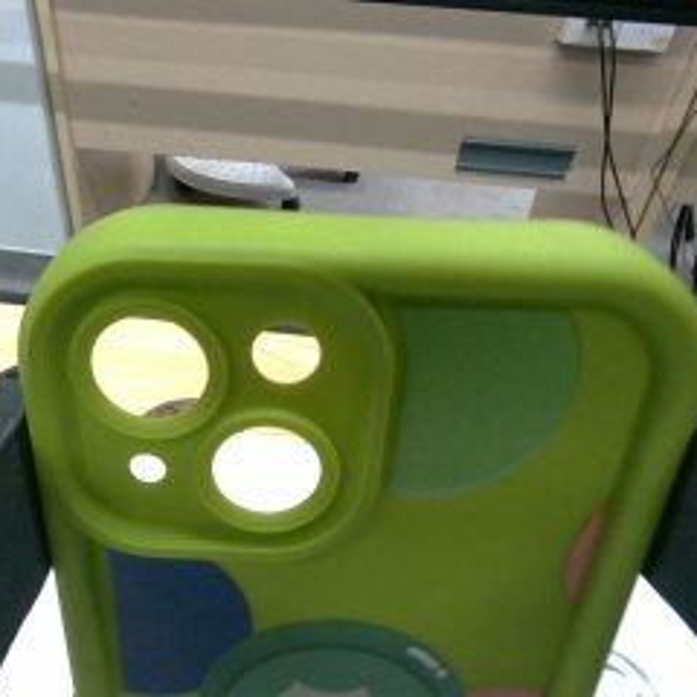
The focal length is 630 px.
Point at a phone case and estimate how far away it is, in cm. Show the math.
Location: (469, 445)
Opposite edges: (36, 451), (681, 451)
Span in the image = 681 - 36 = 645 px
Physical span ≈ 7.0 cm
Distance from the camera = focal length · physical span / span in the image = 630 · 7.0 / 645 = 6.8 cm
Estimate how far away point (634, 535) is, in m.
0.07
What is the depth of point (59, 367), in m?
0.07
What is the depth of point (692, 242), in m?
1.45
